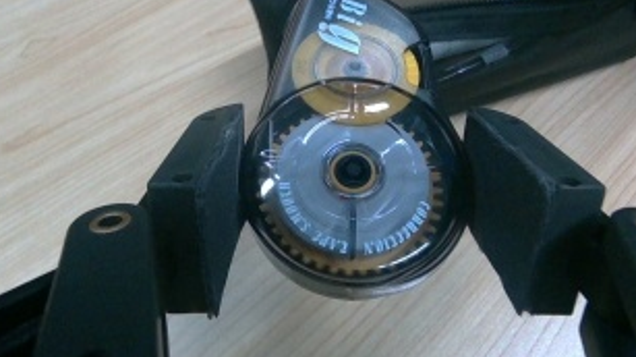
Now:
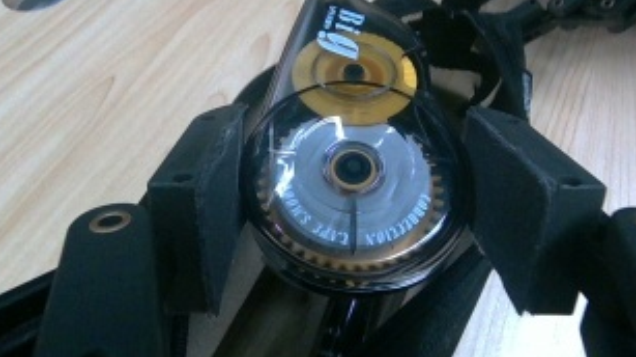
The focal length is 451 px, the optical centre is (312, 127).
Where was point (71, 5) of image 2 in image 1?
out of view
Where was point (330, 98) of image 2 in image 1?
moved
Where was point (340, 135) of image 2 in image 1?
moved
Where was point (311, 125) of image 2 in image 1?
moved
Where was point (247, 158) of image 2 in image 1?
on the gripper
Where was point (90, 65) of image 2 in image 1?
out of view
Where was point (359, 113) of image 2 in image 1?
moved
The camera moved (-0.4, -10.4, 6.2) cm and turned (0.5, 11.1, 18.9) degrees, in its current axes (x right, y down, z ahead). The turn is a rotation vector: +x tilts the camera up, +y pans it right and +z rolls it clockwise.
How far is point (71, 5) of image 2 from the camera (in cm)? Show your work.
Match in image 1: out of view, so can't triangulate
Depth ≈ 29.5 cm
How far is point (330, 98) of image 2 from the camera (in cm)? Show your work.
Match in image 1: it moved, so can't triangulate
Depth ≈ 9.2 cm
